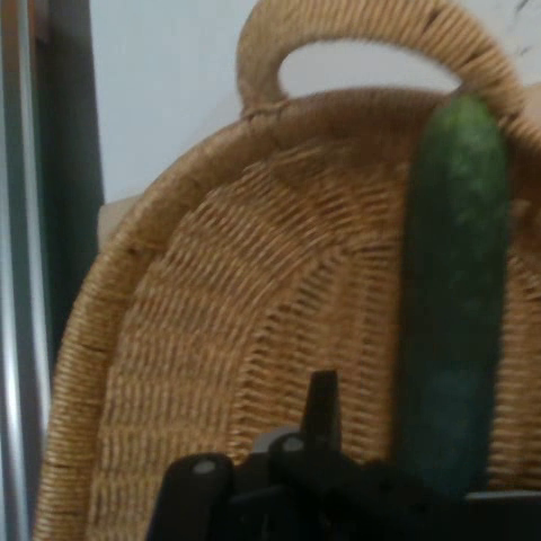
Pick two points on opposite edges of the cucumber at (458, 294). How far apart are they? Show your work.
Physical span ~ 3.5 cm
Edges: (402, 291), (502, 297)
Span in the image = sqrt((502 - 402)**2 + (297 - 291)**2) = 100 px
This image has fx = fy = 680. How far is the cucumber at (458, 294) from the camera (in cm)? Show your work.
Depth = focal length * physical span / span in the image = 680 * 3.5 / 100 = 23.8 cm
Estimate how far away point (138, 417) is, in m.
0.314
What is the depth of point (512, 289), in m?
0.295
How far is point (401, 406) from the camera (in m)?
0.248
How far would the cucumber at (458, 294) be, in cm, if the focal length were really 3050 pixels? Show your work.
Depth = focal length * physical span / span in the image = 3050 * 3.5 / 100 = 106.8 cm
